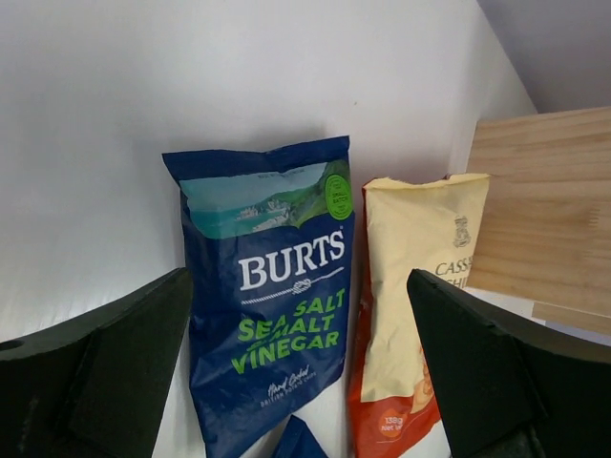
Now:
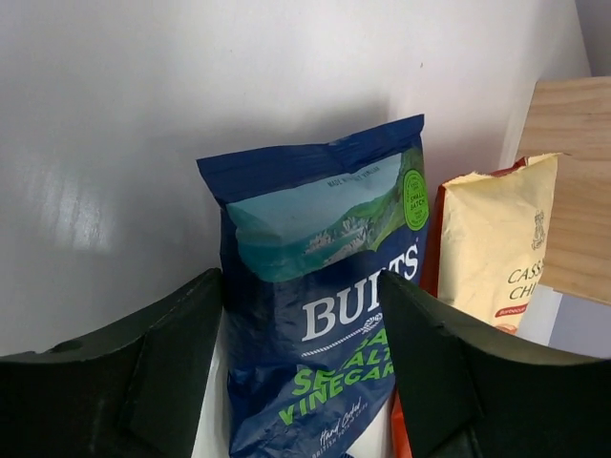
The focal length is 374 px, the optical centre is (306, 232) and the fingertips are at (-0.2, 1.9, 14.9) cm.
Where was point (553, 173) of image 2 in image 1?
[483, 191]
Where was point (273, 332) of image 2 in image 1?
[218, 280]
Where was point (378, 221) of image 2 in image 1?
[300, 206]
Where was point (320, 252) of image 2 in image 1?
[249, 221]
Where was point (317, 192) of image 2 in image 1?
[249, 180]
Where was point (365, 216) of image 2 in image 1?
[287, 200]
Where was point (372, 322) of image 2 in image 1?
[301, 286]
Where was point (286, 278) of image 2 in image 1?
[223, 236]
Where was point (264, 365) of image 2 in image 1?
[216, 314]
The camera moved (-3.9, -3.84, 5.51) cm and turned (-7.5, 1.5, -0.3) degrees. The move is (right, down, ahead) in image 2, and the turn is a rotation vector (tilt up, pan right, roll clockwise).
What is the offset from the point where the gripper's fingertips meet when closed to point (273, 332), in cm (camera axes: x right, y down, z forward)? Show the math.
Match in image 1: (218, 280)
Lens distortion: small
Corrected for the turn = (218, 280) rotated by (7.5, -1.5, 0.3) degrees = (208, 230)
Disparity in y = 230 - 332 = -102 px
Pixels from centre = 230 - 232 = -2 px
Depth = (focal length * move down - pixels from centre * move ahead) / disparity = (374 * (-3.84) - (-2) * 5.51) / (-102) = (-1436.16 - (-11.02)) / (-102) = -1425.14 / (-102) = 14.0 cm
Right of the camera = (x - centre x) * depth / focal length = (273 - 306) * 14.0 / 374 = -1.2 cm
Down from the camera = (y - centre y) * depth / focal length = (332 - 232) * 14.0 / 374 = 3.7 cm
Offset = (right, down, depth) - fingertips = (-1.2, 3.7, 14.0) - (-0.2, 1.9, 14.9) = (-1.0, 1.8, -0.9) cm
If I closed now, would that point be between the fingertips? yes
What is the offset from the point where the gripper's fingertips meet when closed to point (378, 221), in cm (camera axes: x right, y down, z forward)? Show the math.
Match in image 1: (300, 206)
Lens distortion: small
Corrected for the turn = (300, 206) rotated by (7.5, -1.5, 0.3) degrees = (290, 156)
Disparity in x = 290 - 378 = -88 px
Pixels from centre = 290 - 306 = -16 px
Depth = (focal length * move right - pixels from centre * move ahead) / disparity = (374 * (-3.9) - (-16) * 5.51) / (-88) = (-1458.6 - (-88.16)) / (-88) = -1370.44 / (-88) = 15.6 cm
Right of the camera = (x - centre x) * depth / focal length = (378 - 306) * 15.6 / 374 = 3.0 cm
Down from the camera = (y - centre y) * depth / focal length = (221 - 232) * 15.6 / 374 = -0.5 cm
Offset = (right, down, depth) - fingertips = (3.0, -0.5, 15.6) - (-0.2, 1.9, 14.9) = (3.2, -2.4, 0.7) cm
If I closed now, would that point be between the fingertips? no
